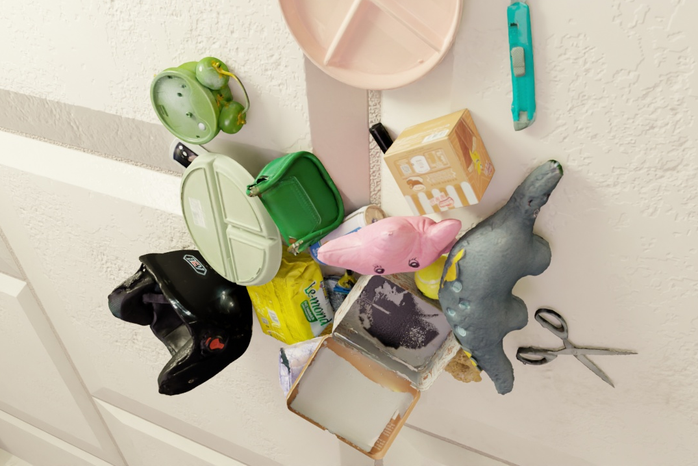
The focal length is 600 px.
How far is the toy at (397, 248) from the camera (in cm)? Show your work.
Endpoints: (317, 253), (456, 238)
Physical size ≈ 18.5 cm
Apparent size = √((456 - 317)² + (253 - 238)²) = 140 px
Distance = focal length · physical size / apparent size = 600 · 18.5 / 140 = 79.3 cm
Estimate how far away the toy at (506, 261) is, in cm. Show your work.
Endpoints: (558, 161), (493, 383)
Physical size ≈ 30.6 cm
Apparent size = √((558 - 493)² + (383 - 161)²) = 231 px
Distance = focal length · physical size / apparent size = 600 · 30.6 / 231 = 79.5 cm
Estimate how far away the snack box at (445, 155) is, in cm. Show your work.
Endpoints: (398, 186), (485, 147)
Physical size ≈ 11.8 cm
Apparent size = √((485 - 398)² + (186 - 147)²) = 95 px
Distance = focal length · physical size / apparent size = 600 · 11.8 / 95 = 74.5 cm
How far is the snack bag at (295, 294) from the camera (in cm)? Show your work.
Endpoints: (283, 246), (312, 338)
Physical size ≈ 17.0 cm
Apparent size = √((312 - 283)² + (338 - 246)²) = 96 px
Distance = focal length · physical size / apparent size = 600 · 17.0 / 96 = 106.2 cm
